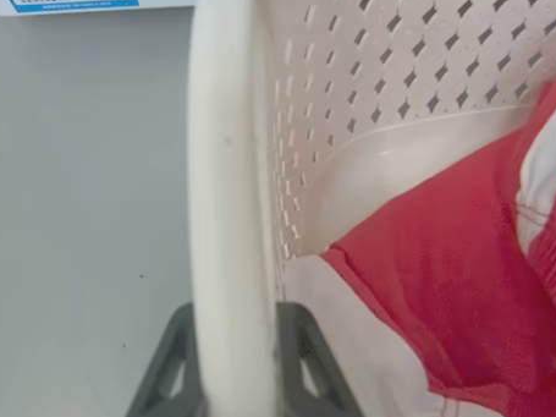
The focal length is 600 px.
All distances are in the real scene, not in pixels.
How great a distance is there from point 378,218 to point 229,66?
0.408 feet

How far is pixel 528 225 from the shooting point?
0.633 feet

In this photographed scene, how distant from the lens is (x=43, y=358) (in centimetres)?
24.0

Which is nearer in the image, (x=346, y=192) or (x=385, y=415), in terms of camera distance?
(x=385, y=415)

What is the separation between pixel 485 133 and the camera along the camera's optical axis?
0.249 m

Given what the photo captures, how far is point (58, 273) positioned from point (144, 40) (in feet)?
0.383

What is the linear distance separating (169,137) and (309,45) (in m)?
0.102

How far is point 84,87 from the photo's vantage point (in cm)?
28.1

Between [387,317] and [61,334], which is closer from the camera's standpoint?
[387,317]

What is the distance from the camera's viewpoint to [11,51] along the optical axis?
0.287 meters

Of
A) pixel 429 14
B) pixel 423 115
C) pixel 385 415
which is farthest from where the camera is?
pixel 423 115

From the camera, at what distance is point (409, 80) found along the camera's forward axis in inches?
9.12

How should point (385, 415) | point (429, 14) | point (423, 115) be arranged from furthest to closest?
point (423, 115), point (429, 14), point (385, 415)

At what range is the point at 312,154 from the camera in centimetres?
22.8

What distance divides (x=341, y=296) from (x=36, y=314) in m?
0.139

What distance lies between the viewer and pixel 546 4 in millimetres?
213

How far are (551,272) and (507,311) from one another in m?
0.020

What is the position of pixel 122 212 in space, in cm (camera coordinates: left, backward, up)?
(6.9, -26.2, -0.2)

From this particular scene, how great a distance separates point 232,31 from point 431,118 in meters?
0.165

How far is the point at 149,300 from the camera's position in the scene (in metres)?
0.249

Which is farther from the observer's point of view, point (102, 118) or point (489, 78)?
point (102, 118)

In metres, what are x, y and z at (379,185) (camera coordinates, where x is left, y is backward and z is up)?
(-0.041, -0.245, 0.009)

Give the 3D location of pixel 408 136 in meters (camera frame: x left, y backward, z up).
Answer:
(-0.053, -0.249, 0.029)
